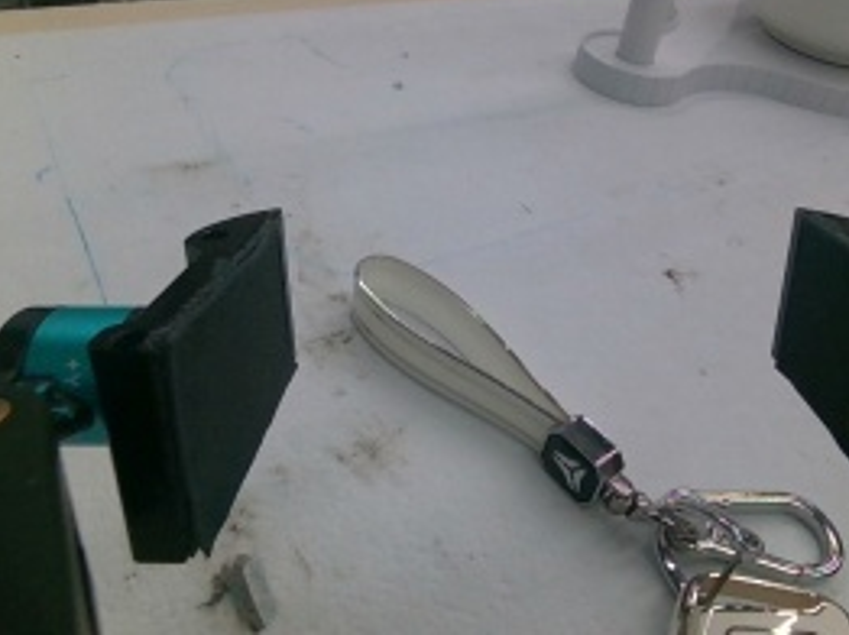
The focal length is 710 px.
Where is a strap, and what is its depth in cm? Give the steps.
Location: (419, 322)
Edge pixels: (354, 272), (551, 430)
Span in pixels = sqrt((551 - 354)**2 + (430 - 272)**2) = 253 px
Real span ~ 7.0 cm
Depth = focal length * real span / span in pixels = 710 * 7.0 / 253 = 19.6 cm
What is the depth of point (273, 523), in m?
0.157
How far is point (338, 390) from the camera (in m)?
0.188
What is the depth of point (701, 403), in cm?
20.4
